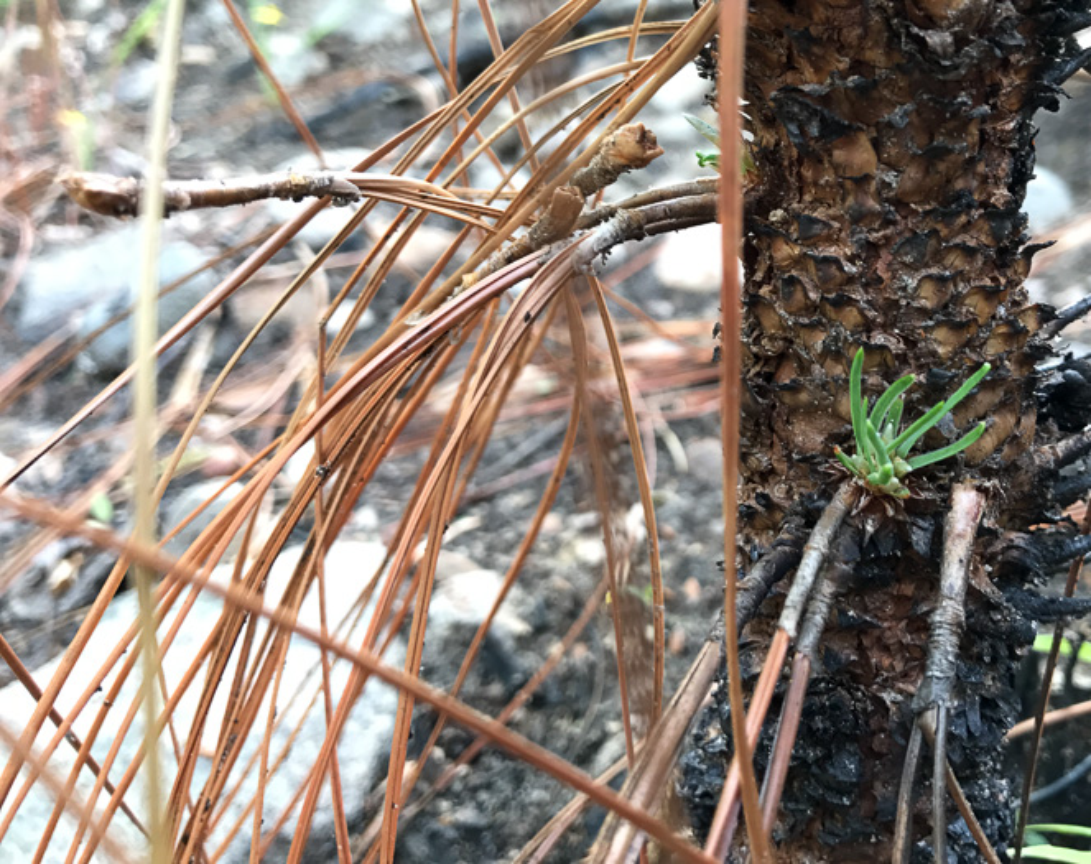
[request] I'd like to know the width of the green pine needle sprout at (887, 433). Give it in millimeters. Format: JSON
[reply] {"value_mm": 26}
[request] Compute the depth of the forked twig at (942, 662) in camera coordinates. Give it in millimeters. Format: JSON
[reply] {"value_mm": 176}
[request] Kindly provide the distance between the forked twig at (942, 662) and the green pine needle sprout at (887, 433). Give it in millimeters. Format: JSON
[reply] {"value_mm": 34}
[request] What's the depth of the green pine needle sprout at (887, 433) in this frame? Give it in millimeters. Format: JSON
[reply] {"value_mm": 187}
